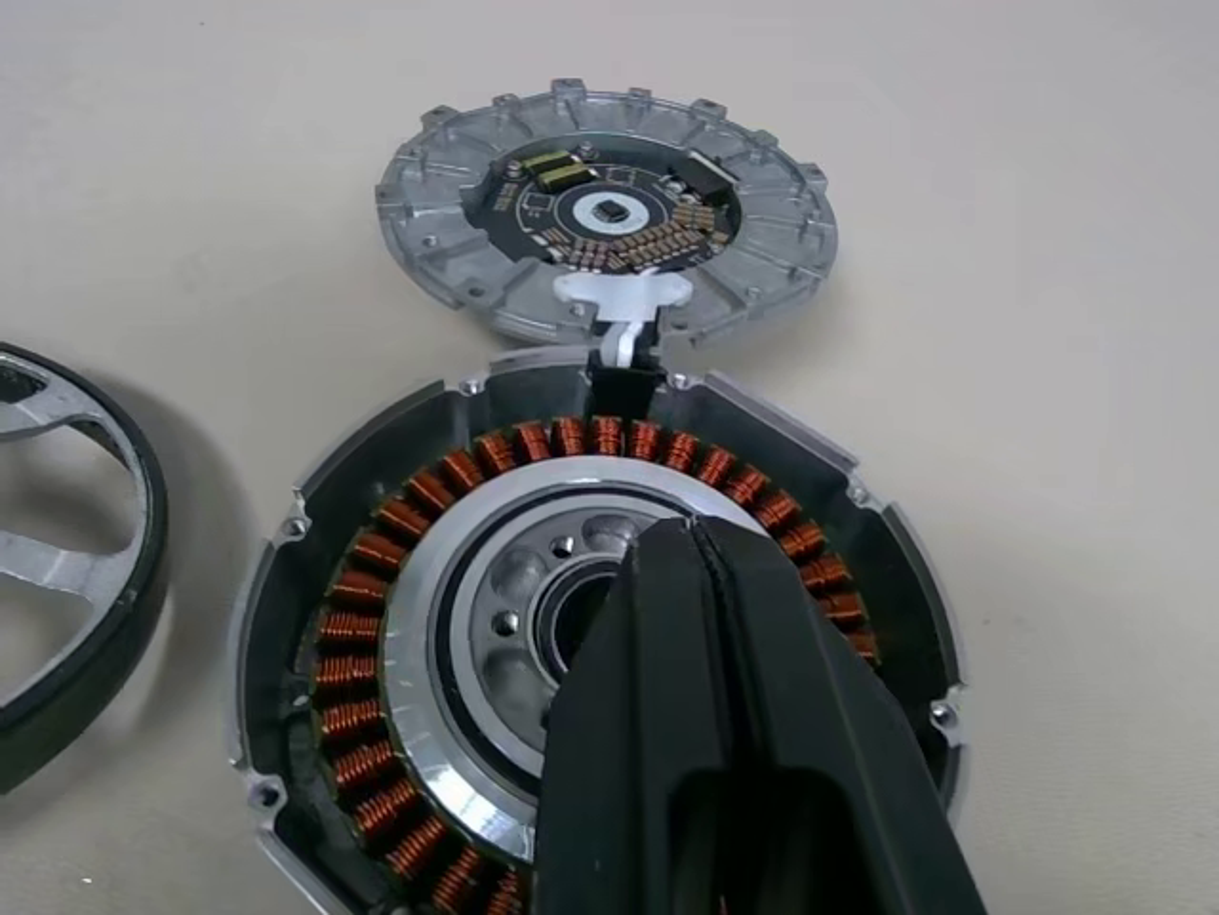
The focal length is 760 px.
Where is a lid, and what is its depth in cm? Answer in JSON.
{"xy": [519, 201], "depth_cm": 15.4}
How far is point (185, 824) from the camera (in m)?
0.10
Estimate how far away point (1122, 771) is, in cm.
11.7
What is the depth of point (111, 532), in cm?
12.2
